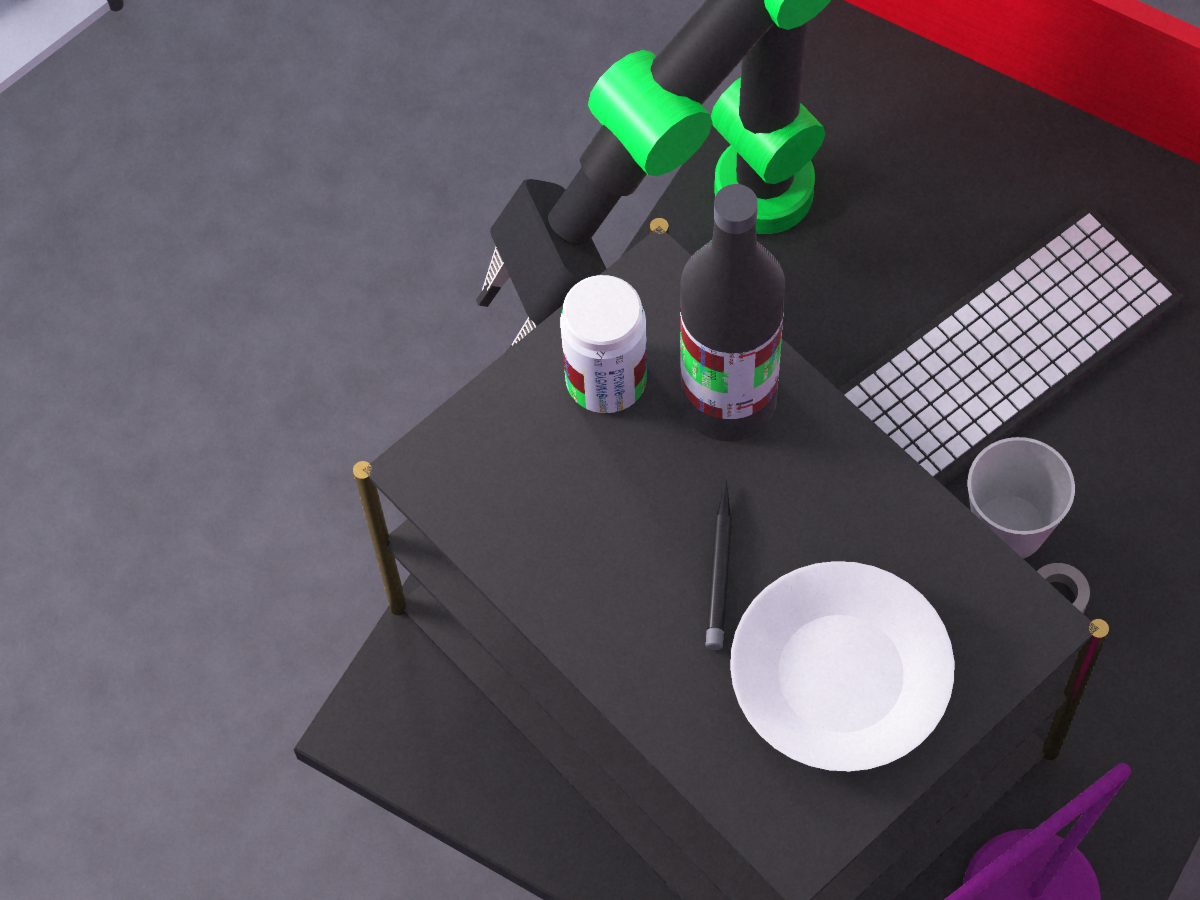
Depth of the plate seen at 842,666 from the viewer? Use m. 1.96
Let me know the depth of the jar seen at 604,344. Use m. 1.95
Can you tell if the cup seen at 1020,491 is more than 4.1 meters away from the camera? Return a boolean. false
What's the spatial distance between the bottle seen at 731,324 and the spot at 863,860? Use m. 0.46
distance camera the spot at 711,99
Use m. 3.30
